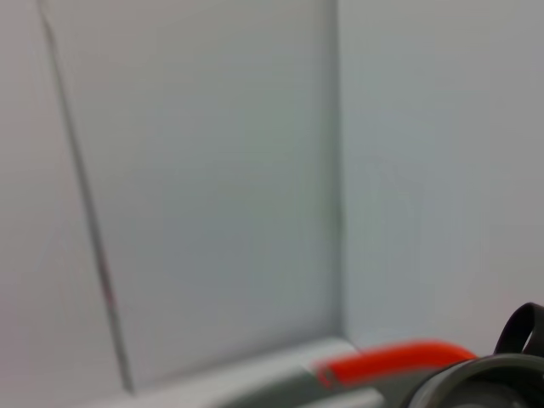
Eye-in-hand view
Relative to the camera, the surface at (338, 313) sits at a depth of 78.3 centimeters.
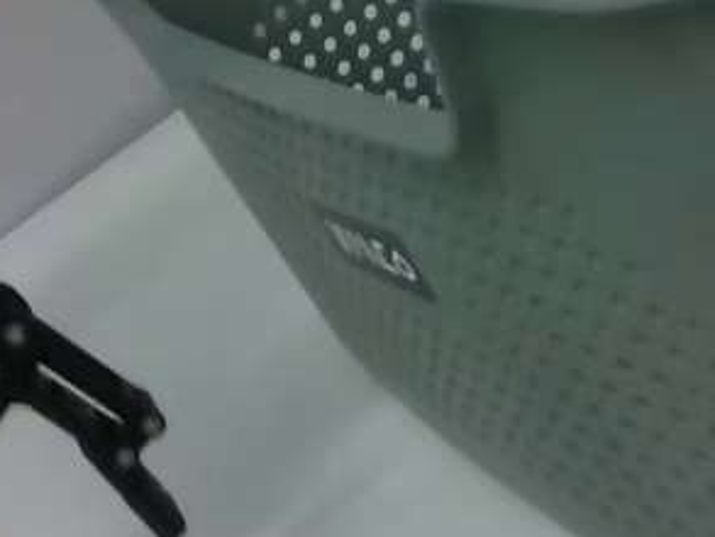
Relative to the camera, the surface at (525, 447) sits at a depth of 35.9 centimeters.
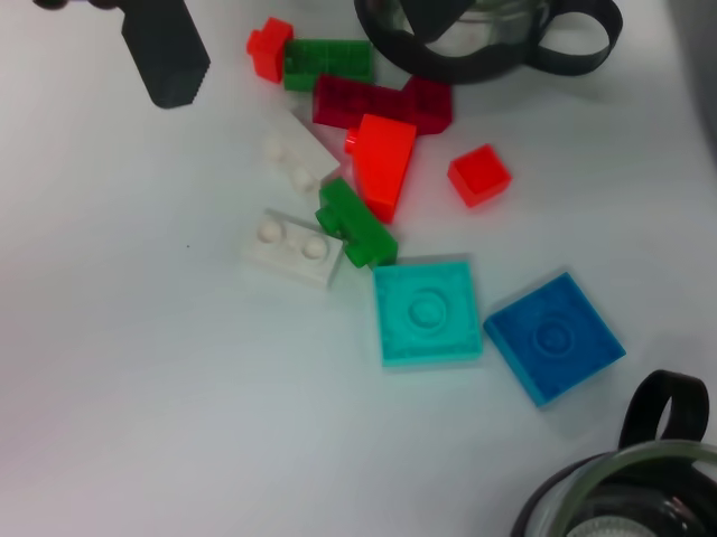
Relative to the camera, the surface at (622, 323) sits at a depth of 22.8 centimeters.
